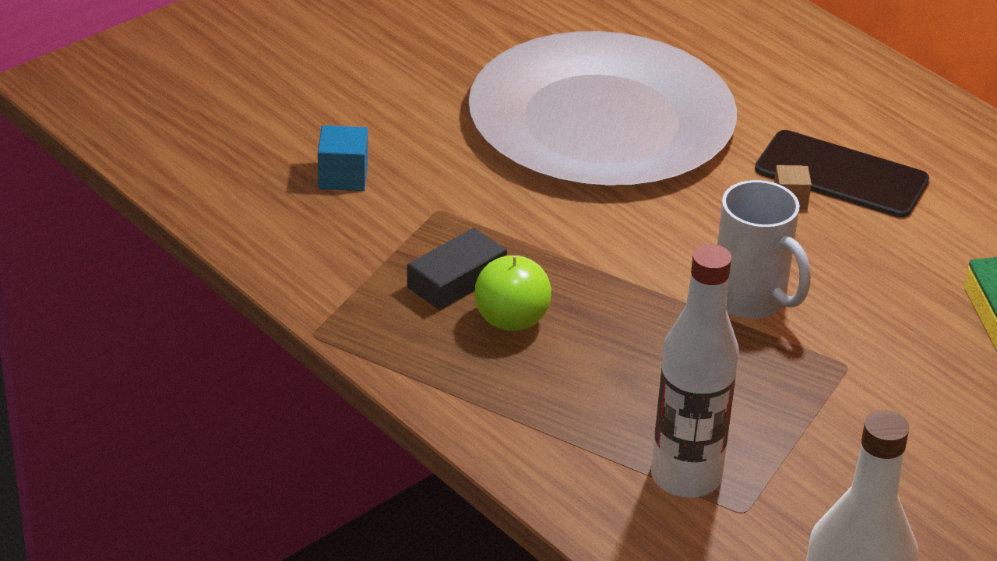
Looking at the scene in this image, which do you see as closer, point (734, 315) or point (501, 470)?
point (501, 470)

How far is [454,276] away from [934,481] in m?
0.462

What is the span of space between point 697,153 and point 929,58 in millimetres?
314

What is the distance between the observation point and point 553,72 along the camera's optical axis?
2419 millimetres

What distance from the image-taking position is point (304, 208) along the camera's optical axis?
223.8 centimetres

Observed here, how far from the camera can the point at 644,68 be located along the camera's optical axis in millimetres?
2426

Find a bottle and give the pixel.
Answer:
[697, 383]

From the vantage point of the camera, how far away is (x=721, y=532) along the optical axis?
1921 mm

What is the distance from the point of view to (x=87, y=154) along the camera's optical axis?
7.521ft

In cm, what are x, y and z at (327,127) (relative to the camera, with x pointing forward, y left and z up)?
(226.5, 16.4, 14.7)

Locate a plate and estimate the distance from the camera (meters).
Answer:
(603, 107), 2.378 meters

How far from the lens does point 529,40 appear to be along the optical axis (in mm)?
2440

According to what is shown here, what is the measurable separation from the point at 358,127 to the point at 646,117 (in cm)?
30.1

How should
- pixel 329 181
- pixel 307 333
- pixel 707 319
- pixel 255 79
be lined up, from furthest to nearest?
1. pixel 255 79
2. pixel 329 181
3. pixel 307 333
4. pixel 707 319

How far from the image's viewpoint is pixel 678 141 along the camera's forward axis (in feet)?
7.657

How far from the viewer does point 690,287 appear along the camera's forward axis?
1.844 m

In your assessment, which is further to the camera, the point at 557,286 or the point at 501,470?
the point at 557,286

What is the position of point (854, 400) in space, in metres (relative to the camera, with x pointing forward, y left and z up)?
(2.053, -0.310, -0.104)

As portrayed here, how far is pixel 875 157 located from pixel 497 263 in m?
0.452
